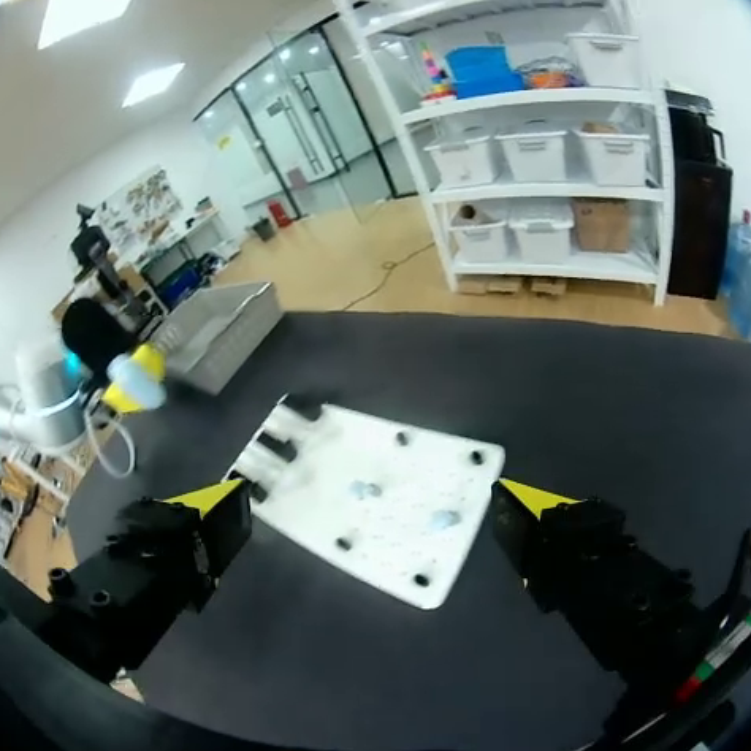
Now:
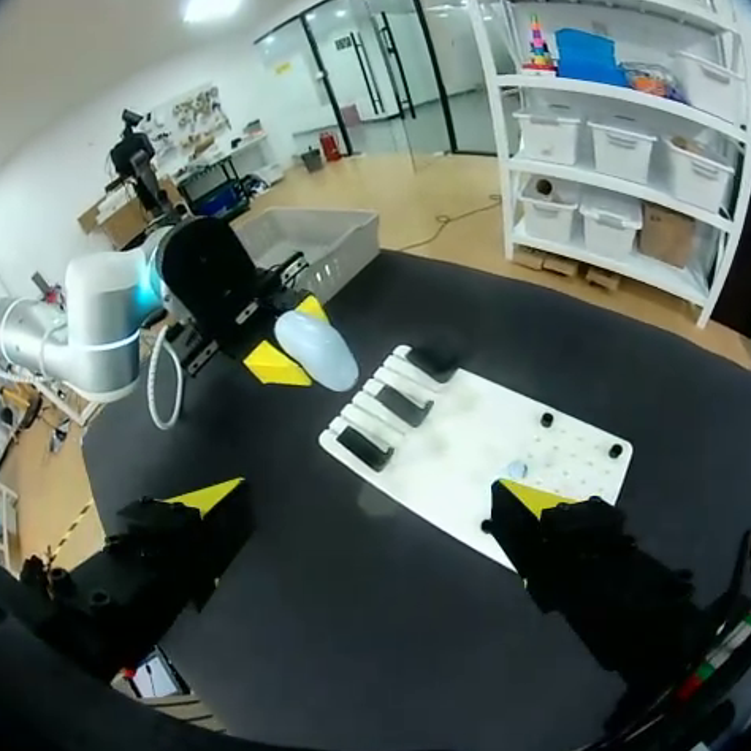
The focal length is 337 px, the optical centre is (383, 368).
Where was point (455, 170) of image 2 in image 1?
[398, 214]
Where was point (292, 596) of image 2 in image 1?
[207, 616]
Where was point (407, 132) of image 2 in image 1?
[345, 186]
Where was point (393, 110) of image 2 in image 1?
[330, 167]
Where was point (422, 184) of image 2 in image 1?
[367, 235]
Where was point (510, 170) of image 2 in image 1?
[434, 204]
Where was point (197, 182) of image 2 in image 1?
[158, 267]
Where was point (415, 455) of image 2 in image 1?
[290, 486]
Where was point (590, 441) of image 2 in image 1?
[452, 451]
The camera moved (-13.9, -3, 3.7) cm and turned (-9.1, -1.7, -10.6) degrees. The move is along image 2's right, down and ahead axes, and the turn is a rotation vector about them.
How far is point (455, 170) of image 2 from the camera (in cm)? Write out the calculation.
Same point in image 1: (398, 214)
Lens distortion: too large to triangulate
Depth by eye: about 270.1 cm
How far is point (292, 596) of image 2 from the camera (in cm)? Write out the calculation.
Same point in image 1: (207, 616)
Lens distortion: too large to triangulate
Depth by eye: about 25.8 cm
